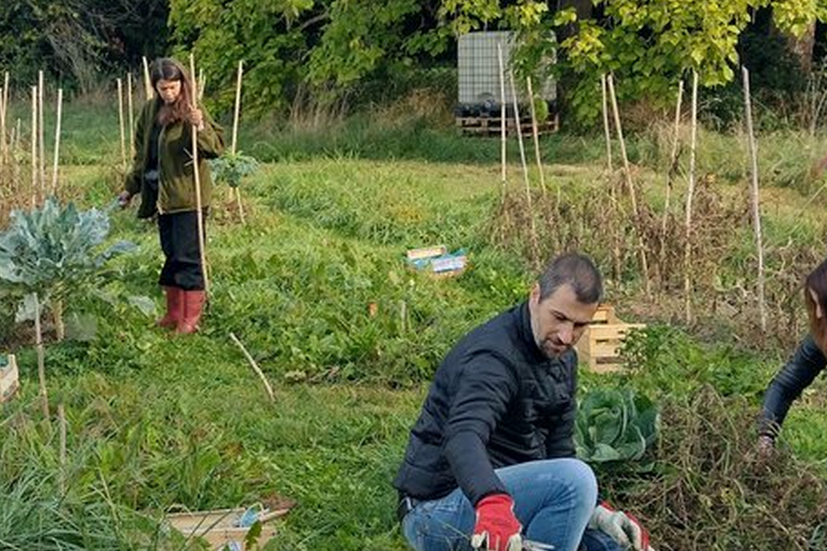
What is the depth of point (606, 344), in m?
6.828
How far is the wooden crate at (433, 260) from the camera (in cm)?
871.9
